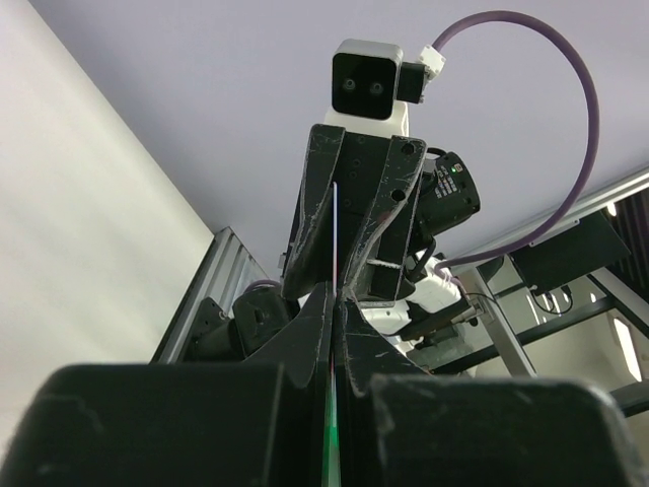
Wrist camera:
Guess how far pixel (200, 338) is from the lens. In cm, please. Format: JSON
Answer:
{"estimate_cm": 50}
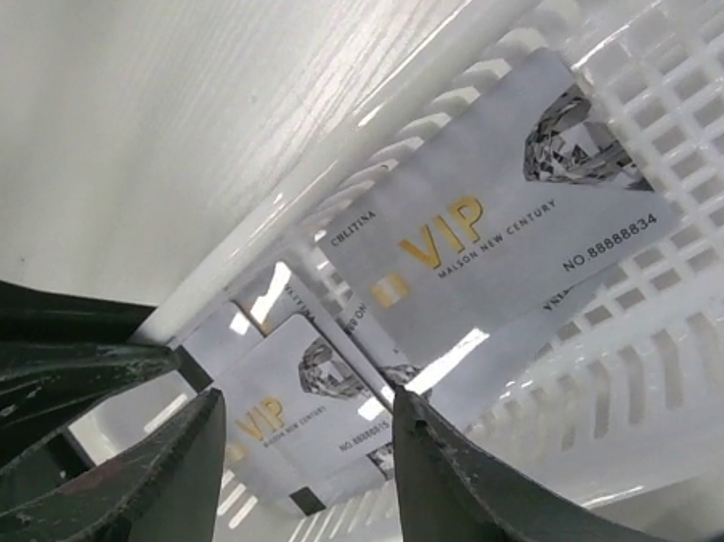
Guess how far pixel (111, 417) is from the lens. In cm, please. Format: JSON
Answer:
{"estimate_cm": 30}
